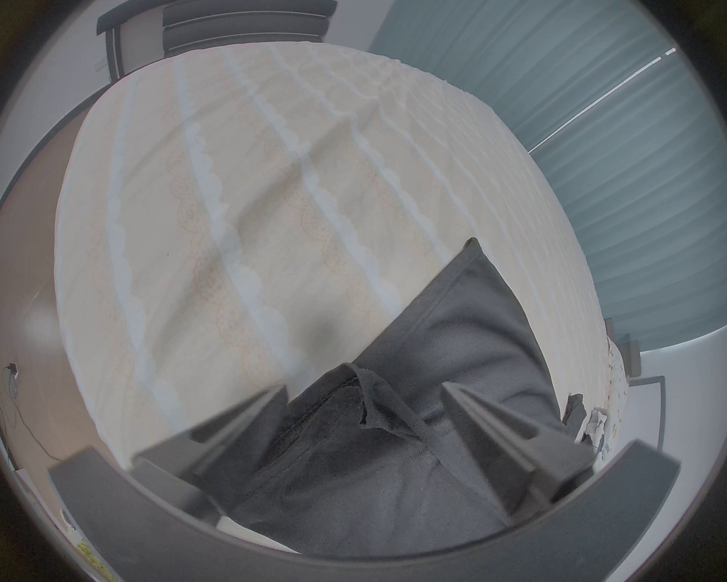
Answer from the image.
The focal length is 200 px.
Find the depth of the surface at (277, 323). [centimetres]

10.8 cm.

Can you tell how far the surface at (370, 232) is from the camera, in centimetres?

14.8 cm.

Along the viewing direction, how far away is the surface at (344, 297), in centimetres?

12.8 cm.

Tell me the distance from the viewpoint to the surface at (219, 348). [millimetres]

91 mm.

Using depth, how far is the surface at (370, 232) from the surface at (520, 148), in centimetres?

99.7 cm.

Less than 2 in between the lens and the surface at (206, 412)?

Nope.

